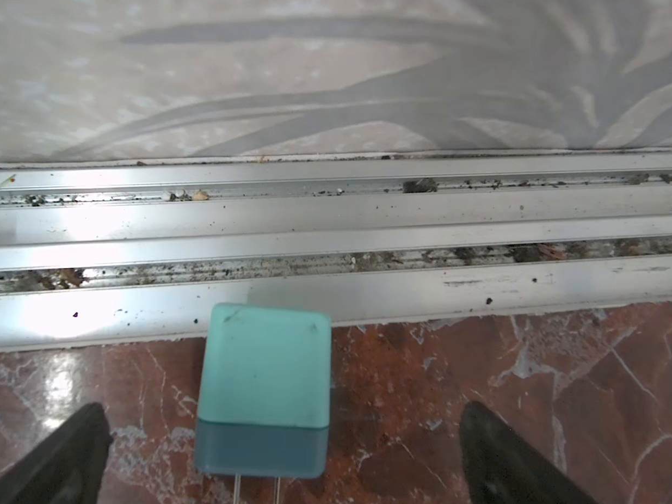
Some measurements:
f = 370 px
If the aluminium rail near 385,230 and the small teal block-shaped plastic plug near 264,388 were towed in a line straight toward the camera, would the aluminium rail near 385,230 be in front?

no

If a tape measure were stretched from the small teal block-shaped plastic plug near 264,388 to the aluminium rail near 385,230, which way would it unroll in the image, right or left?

right

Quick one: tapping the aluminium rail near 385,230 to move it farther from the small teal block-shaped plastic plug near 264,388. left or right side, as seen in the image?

left

